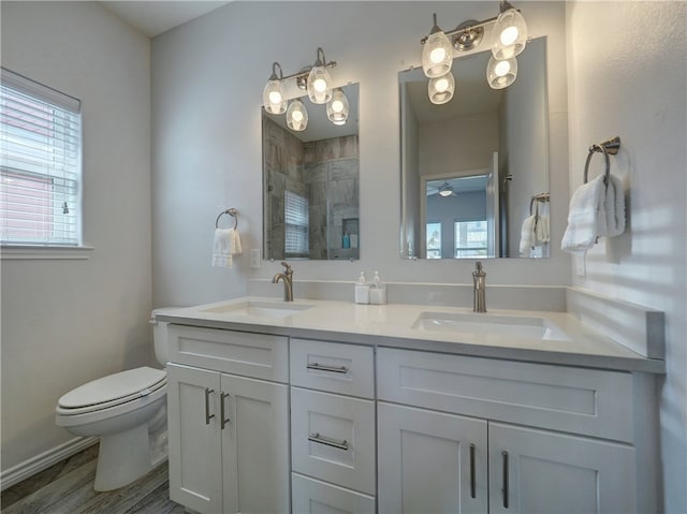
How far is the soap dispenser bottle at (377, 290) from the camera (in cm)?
143.7
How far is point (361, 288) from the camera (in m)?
1.449
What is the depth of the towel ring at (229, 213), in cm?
184.2
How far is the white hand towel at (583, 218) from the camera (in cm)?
81.6
